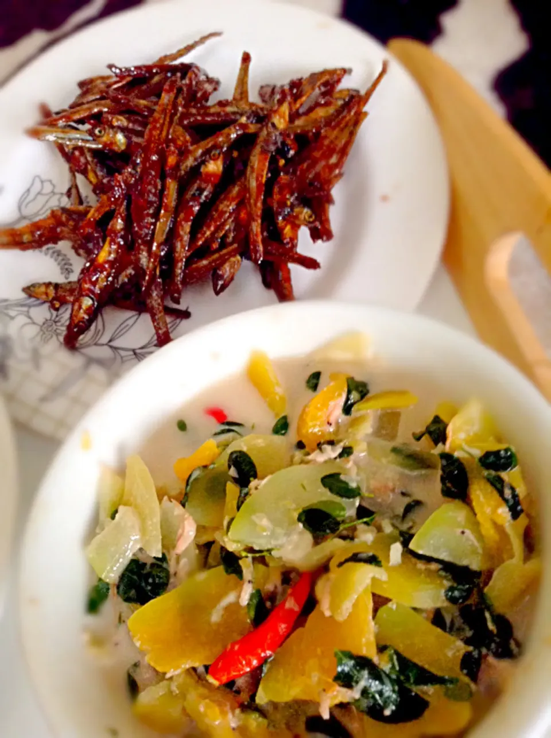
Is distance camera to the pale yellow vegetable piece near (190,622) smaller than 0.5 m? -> Yes
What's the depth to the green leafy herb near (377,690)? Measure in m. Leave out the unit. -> 0.305
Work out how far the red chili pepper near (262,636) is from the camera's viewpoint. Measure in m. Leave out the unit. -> 0.313
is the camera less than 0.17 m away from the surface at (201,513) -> No
